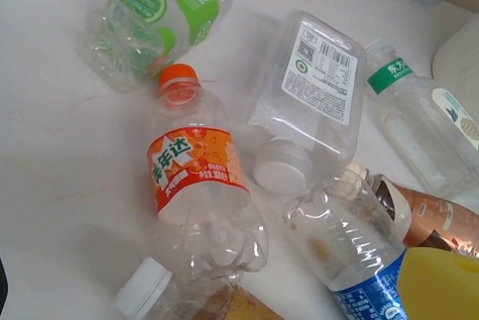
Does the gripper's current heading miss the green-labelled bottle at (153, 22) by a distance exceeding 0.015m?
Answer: Yes
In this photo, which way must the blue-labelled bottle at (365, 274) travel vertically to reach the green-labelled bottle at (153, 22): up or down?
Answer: up
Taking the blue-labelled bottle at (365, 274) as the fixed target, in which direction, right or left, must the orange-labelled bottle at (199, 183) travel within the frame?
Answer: right
